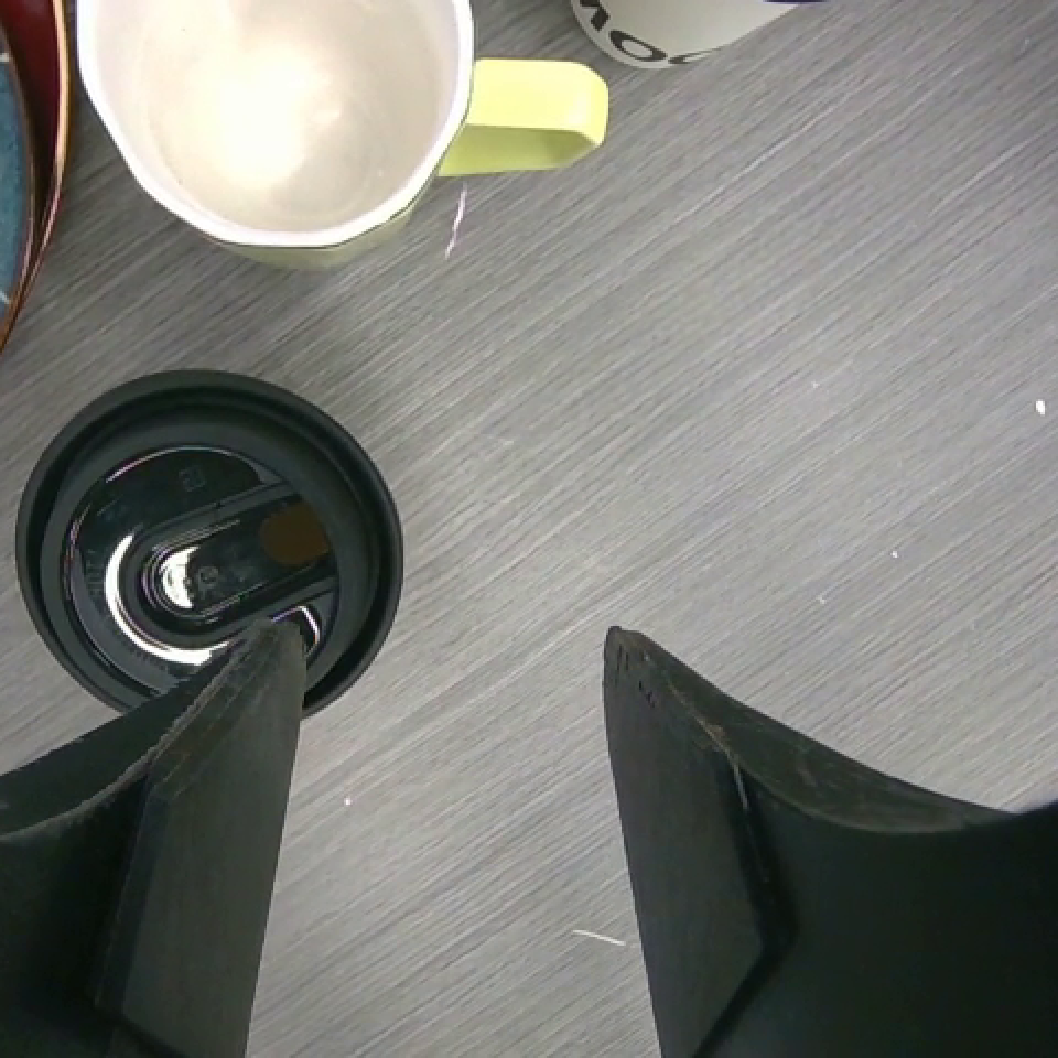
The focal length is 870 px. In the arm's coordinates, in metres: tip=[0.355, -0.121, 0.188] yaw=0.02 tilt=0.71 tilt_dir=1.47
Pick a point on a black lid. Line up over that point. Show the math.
Black lid: pixel (199, 505)
Going straight down, the gripper lands at: (408, 504)
Offset right in the image ≈ -0.050 m
Offset up in the image ≈ 0.018 m
Image right, in the arm's axes = (cos(yaw), sin(yaw)) = (cos(0.02), sin(0.02)) = (1.000, 0.020)
Image up, in the arm's axes = (-sin(yaw), cos(yaw)) = (-0.020, 1.000)
Move = offset right × image right + offset up × image up = -0.050 × (1.000, 0.020) + 0.018 × (-0.020, 1.000) = (-0.050, 0.017) m
New position = tip + move = (0.355, -0.121) + (-0.050, 0.017) = (0.305, -0.104) m
Distance to move = √((-0.050)² + 0.017²) = 0.053 m
Lined up to begin with (within 0.02 m)? 0.053 ≥ 0.02, so no
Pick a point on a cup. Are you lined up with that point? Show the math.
Cup: pixel (287, 126)
Going straight down, the gripper lands at: (408, 504)
Offset right in the image ≈ -0.029 m
Offset up in the image ≈ 0.099 m
Image right, in the arm's axes = (cos(yaw), sin(yaw)) = (cos(0.02), sin(0.02)) = (1.000, 0.020)
Image up, in the arm's axes = (-sin(yaw), cos(yaw)) = (-0.020, 1.000)
Move = offset right × image right + offset up × image up = -0.029 × (1.000, 0.020) + 0.099 × (-0.020, 1.000) = (-0.031, 0.098) m
New position = tip + move = (0.355, -0.121) + (-0.031, 0.098) = (0.324, -0.023) m
Distance to move = √((-0.031)² + 0.098²) = 0.103 m
Lined up (within 0.02 m)? 0.103 ≥ 0.02, so no
